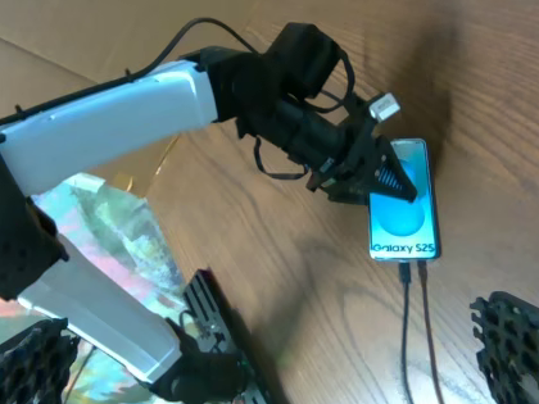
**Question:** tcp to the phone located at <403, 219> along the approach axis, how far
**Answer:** roughly 33.5 cm

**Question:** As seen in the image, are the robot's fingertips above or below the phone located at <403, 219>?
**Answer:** below

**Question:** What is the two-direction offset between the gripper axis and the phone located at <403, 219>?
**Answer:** right: 15.9 cm, down: 15.3 cm

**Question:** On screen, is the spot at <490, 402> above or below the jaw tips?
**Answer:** below

